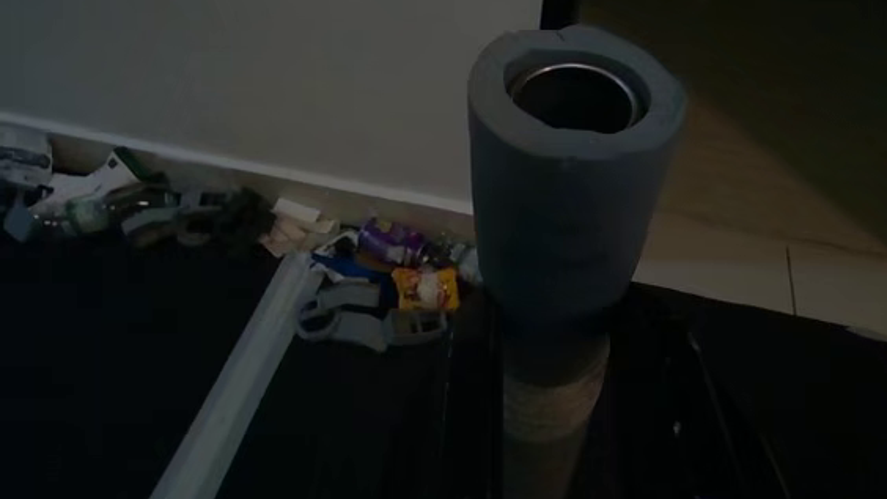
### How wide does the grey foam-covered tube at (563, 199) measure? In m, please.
0.024 meters

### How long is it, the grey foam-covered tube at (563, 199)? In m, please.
0.040 meters

